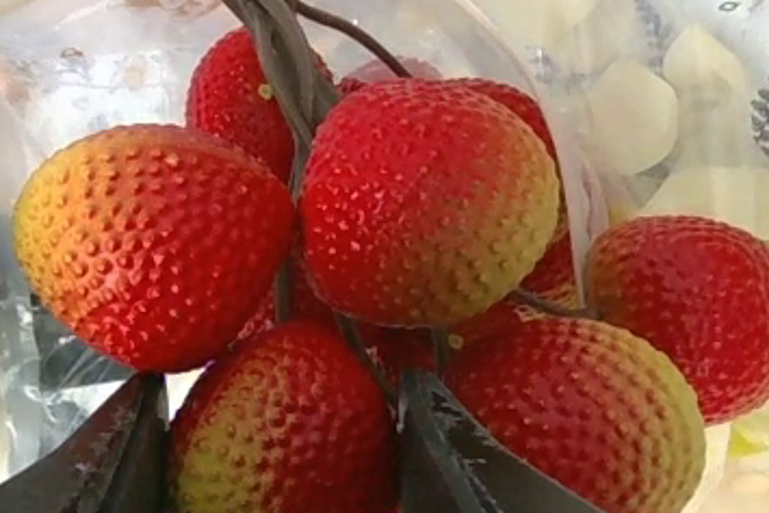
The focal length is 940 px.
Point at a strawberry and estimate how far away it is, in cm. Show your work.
Pixel: (154, 213)
Edge pixels: (46, 161), (253, 311)
Span in the image = sqrt((253 - 46)^2 + (311 - 161)^2) = 256 px
Real span ≈ 3.6 cm
Depth = focal length * real span / span in the image = 940 * 3.6 / 256 = 13.2 cm
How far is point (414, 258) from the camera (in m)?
0.128
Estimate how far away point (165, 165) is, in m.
0.128
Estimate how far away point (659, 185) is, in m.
0.243
